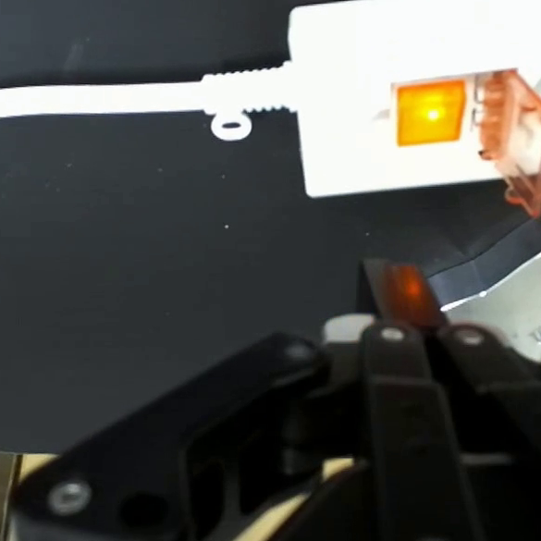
To bring the orange switch to the middle of the view, should the image content be dragged right or left?
left

Is a small leftward camera yaw a good way to centre the orange switch?
no

